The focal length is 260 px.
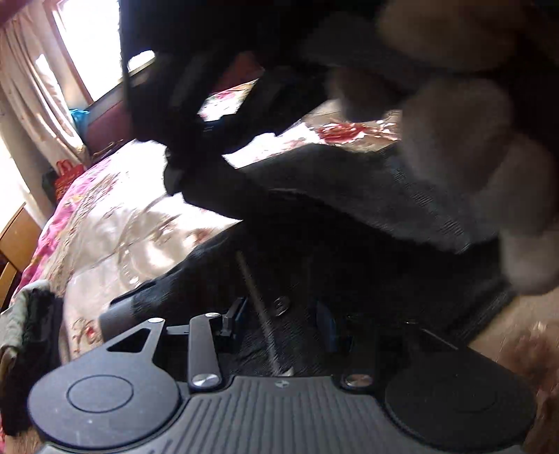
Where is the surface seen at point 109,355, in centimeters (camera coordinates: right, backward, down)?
(-5.3, -6.2, 3.5)

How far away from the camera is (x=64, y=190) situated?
1.649 metres

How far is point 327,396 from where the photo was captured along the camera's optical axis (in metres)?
0.054

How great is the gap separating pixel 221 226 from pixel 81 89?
2.518 metres

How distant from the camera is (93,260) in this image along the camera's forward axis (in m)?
0.367

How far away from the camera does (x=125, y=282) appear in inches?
11.80

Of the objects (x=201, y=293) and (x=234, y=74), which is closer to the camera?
(x=201, y=293)

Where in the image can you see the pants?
(349, 196)

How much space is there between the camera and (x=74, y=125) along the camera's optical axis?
61.90 inches

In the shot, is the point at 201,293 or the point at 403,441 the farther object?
the point at 201,293

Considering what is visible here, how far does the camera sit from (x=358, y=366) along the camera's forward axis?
0.065 m

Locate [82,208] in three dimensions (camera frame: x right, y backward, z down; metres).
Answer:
(-0.620, -0.636, -0.099)

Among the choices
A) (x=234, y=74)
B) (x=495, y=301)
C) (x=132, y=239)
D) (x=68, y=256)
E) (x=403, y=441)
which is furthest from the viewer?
(x=234, y=74)

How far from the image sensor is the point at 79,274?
35.7 centimetres

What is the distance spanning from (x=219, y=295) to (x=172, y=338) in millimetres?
87

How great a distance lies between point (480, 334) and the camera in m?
0.121

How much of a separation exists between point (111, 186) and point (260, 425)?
78.5cm

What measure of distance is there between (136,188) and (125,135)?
1754mm
